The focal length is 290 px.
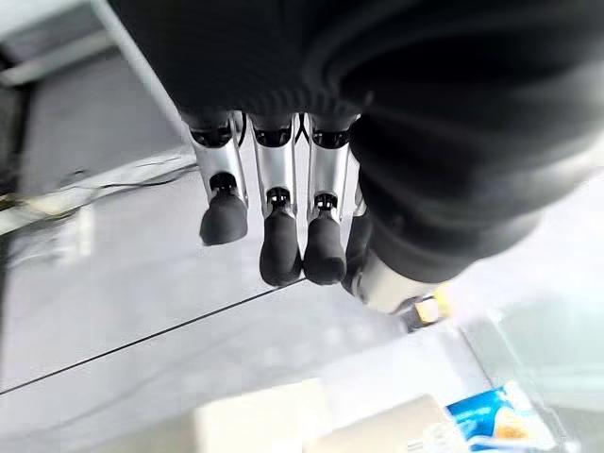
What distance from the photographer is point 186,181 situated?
780mm

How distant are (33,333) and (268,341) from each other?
0.509 m

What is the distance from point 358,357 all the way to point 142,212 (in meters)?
0.618

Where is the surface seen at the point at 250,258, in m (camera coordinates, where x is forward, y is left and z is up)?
(0.670, 0.133, -0.032)

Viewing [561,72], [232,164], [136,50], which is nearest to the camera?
[561,72]

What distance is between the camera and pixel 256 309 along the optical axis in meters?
0.621

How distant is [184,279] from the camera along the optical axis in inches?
25.87

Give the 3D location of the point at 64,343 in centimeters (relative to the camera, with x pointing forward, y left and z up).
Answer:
(61.5, 50.9, -20.8)

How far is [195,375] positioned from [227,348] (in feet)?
0.244

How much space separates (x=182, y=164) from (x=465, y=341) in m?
0.750

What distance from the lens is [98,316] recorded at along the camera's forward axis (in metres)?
0.636

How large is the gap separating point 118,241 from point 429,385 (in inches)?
29.54

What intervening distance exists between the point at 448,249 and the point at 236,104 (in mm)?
67

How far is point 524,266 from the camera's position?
2.048 feet

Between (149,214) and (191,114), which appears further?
(149,214)

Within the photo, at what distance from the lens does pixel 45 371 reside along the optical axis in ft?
1.951

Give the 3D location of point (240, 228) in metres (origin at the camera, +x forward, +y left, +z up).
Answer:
(0.138, 0.032, 0.007)

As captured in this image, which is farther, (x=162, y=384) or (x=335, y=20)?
(x=162, y=384)

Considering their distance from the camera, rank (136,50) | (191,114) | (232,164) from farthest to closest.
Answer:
(136,50) > (232,164) > (191,114)

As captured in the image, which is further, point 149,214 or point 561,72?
point 149,214

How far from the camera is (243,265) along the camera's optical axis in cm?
66.3

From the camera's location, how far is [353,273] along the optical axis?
5.34 inches

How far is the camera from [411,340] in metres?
0.578
